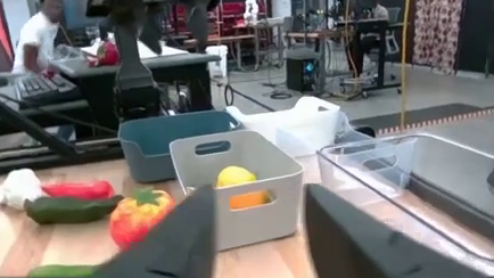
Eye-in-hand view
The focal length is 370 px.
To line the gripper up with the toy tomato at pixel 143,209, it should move 9.9 centimetres left and 16.0 centimetres down.
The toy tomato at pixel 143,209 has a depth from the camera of 40.6 centimetres.
